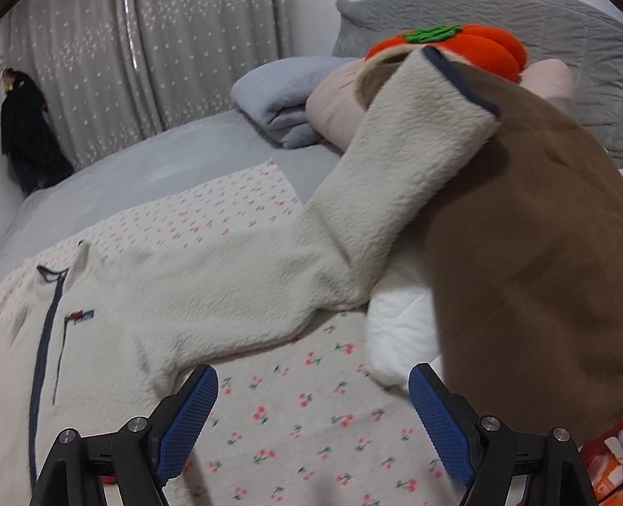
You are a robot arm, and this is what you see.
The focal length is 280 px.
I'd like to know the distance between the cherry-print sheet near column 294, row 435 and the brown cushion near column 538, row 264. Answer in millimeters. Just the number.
237
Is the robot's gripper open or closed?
The gripper is open, with its two jaws apart.
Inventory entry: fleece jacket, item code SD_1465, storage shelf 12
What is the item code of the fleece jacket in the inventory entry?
SD_1465
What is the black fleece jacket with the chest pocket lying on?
The fleece jacket is cream, not black; it's lying on the bed.
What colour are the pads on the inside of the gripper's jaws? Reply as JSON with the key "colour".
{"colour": "blue"}
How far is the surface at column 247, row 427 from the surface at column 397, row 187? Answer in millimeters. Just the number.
244
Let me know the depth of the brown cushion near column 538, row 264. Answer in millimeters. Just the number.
129
